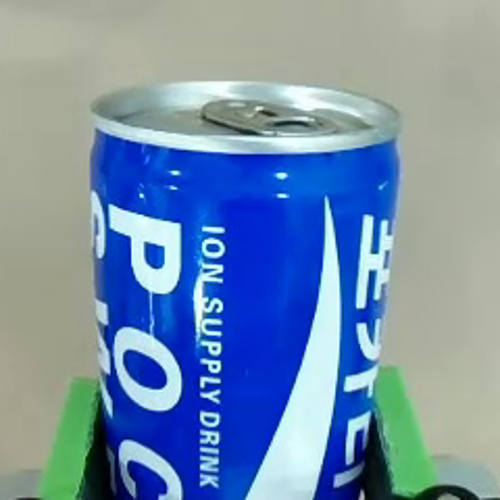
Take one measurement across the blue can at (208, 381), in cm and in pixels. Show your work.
Actual size ≈ 4.5 cm
Edge pixels: (103, 381), (373, 381)
Size in pixels = 373 - 103 = 270 px
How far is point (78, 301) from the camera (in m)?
0.36
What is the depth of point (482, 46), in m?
0.32
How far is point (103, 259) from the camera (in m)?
0.12
